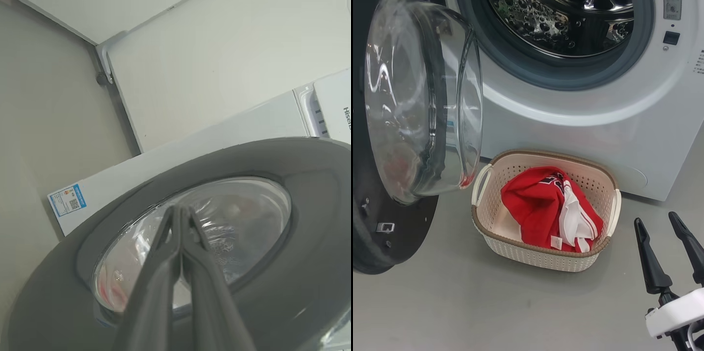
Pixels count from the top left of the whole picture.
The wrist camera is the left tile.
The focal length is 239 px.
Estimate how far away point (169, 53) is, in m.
1.039
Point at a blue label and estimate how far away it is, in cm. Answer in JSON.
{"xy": [69, 200], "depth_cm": 63.8}
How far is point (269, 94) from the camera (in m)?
0.938
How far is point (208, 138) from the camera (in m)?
0.499
